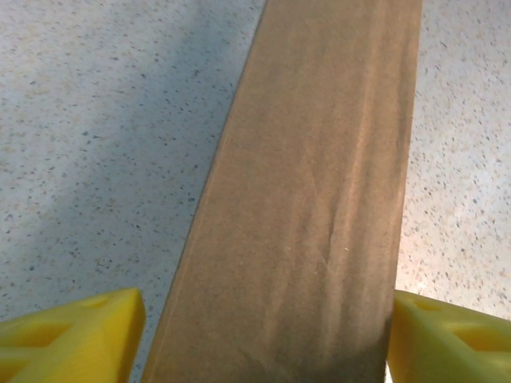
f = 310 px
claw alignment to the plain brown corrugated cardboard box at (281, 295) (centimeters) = right 0.6 / up 1.3
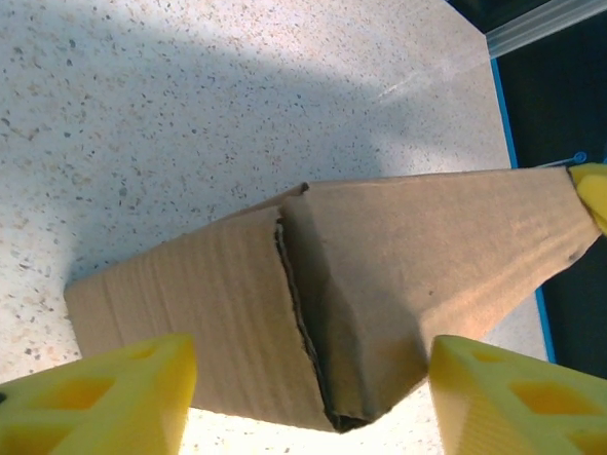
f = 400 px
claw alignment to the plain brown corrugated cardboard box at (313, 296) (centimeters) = right 0.0 / up 1.7
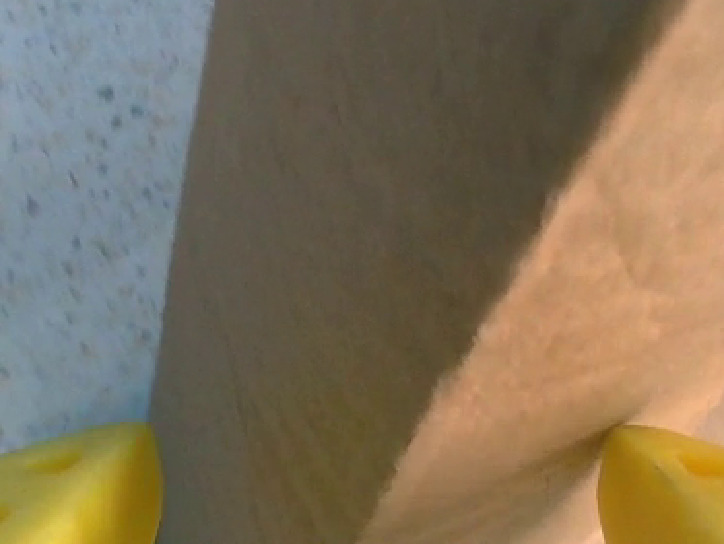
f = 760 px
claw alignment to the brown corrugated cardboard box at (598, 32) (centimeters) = right 1.1 / up 6.2
